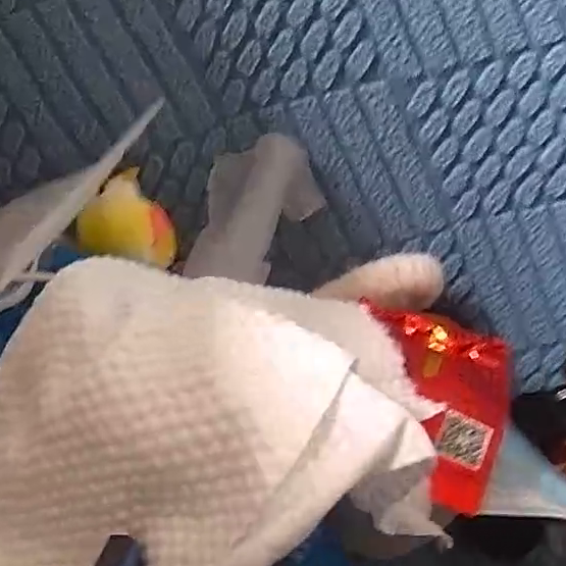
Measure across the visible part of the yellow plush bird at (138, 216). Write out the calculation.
Real size ≈ 2.9 cm
Edges: (84, 206), (172, 223)
Size in pixels = √((172 − 84)² + (223 − 206)²) = 90 px
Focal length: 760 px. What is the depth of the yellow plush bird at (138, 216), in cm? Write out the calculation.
Distance from the camera = focal length × real size ÷ size in pixels = 760 × 2.9 ÷ 90 = 24.5 cm
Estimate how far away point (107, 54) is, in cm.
22.8
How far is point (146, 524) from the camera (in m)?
0.139
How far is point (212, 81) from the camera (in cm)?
23.4
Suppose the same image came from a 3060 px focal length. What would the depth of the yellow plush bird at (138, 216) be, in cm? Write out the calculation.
Distance from the camera = focal length × real size ÷ size in pixels = 3060 × 2.9 ÷ 90 = 98.6 cm
